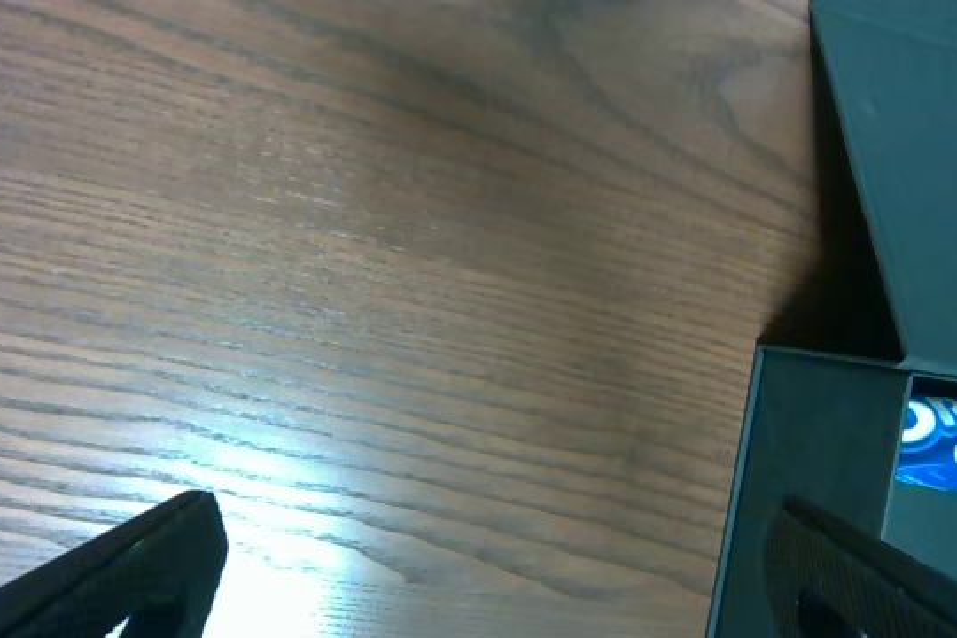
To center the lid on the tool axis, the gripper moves 0.229 meters right and 0.062 meters up.
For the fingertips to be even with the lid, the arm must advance 0.247 meters.
